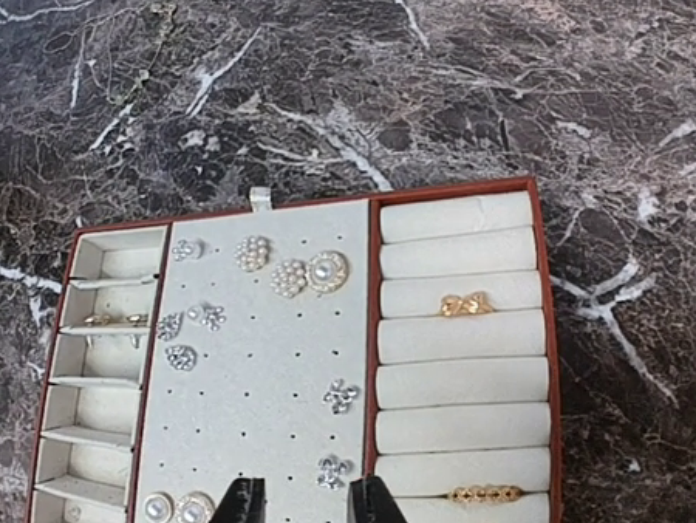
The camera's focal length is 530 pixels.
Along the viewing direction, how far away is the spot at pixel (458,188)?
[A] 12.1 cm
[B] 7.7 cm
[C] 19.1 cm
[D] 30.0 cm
[C] 19.1 cm
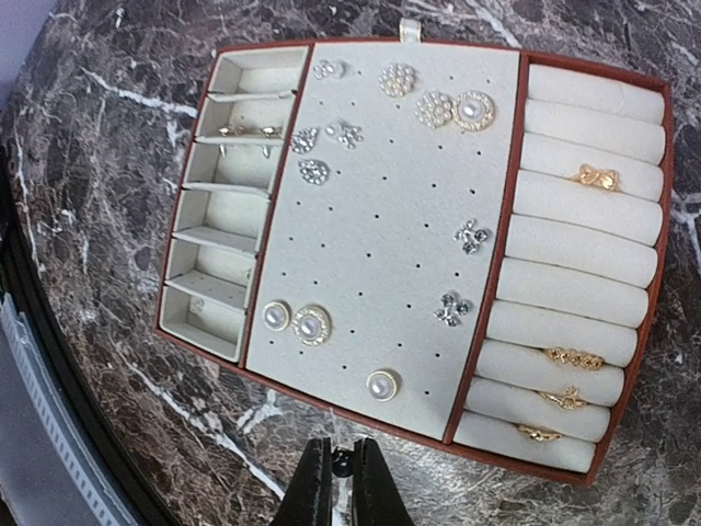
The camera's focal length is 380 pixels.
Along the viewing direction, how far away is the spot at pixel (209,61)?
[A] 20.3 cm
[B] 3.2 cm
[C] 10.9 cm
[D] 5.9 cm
[A] 20.3 cm
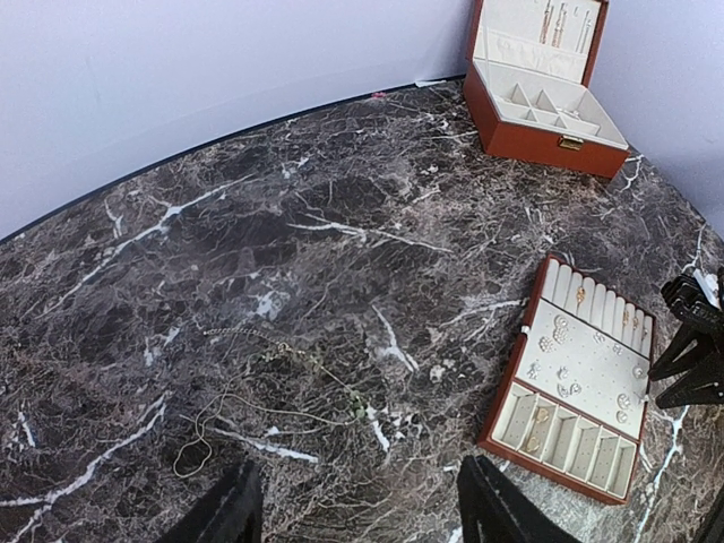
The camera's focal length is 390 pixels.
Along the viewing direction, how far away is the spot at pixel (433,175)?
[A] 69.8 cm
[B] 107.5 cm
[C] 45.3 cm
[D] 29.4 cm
[C] 45.3 cm
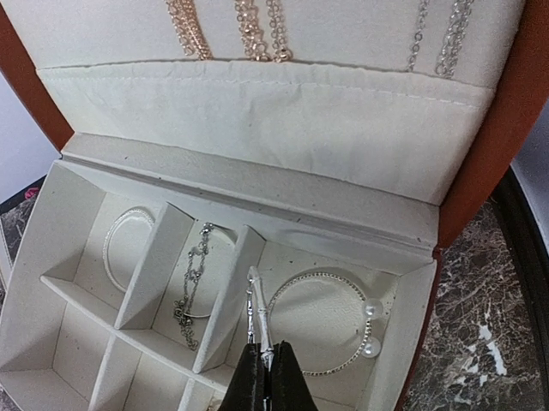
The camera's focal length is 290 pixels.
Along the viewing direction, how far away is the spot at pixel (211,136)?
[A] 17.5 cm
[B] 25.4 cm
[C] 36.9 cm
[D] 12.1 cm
[D] 12.1 cm
